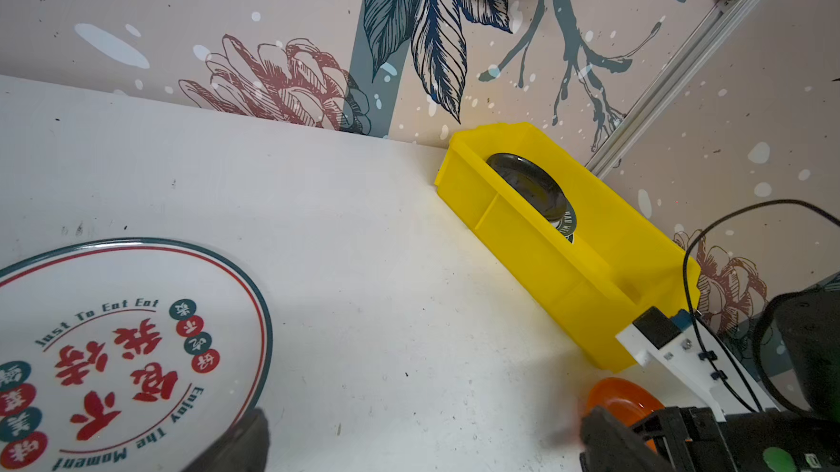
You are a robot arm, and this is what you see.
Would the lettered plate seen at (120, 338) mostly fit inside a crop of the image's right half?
no

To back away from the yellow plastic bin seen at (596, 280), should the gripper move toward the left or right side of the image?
left

